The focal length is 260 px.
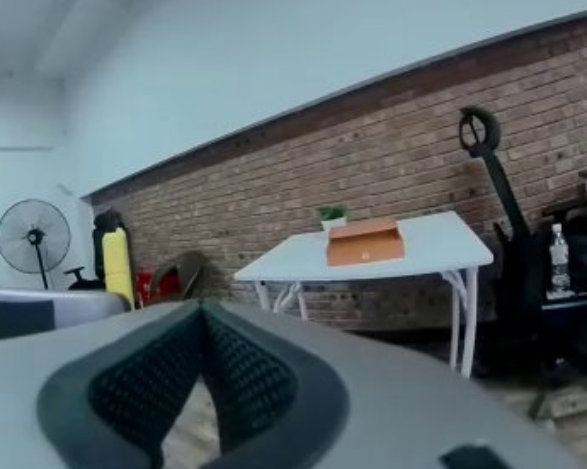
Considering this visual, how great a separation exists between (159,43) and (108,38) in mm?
985

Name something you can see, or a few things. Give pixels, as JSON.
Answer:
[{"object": "box", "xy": [363, 242]}]

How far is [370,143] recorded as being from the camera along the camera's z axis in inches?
55.15

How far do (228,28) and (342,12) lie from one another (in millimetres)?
749

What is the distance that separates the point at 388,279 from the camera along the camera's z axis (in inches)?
62.27

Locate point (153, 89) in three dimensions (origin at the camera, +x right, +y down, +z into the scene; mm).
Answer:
(-1084, -1180, 1647)

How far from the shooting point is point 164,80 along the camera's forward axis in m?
1.59

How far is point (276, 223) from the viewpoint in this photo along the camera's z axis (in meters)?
1.73

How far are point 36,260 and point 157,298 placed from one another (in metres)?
1.55

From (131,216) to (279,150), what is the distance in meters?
1.80

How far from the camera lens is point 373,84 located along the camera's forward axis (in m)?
1.30

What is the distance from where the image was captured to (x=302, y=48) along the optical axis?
4.032ft

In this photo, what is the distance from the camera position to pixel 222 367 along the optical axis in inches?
3.83

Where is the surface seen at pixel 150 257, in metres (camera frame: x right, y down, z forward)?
(-1.391, 0.285, 2.333)

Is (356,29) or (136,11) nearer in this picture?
(356,29)

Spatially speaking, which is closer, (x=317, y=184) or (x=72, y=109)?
(x=317, y=184)

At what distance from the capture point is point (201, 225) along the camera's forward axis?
198.0 centimetres

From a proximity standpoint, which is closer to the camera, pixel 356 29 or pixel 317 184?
pixel 356 29
